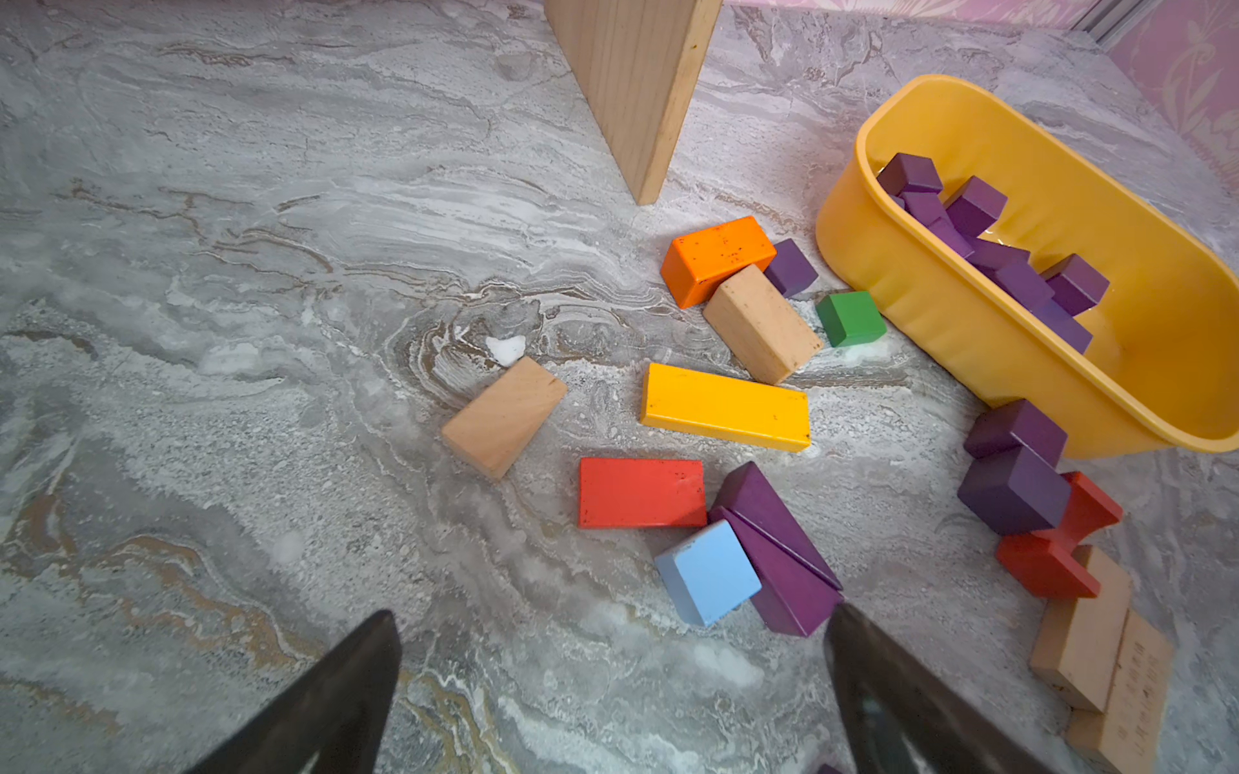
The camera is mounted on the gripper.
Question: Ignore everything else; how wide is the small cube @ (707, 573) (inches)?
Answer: roughly 1.4 in

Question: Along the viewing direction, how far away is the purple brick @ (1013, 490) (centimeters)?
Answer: roughly 22.4 cm

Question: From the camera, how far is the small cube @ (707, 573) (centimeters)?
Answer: roughly 18.1 cm

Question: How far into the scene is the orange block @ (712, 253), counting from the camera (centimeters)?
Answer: roughly 25.0 cm

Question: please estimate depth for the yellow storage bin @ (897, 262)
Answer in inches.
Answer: roughly 10.0 in

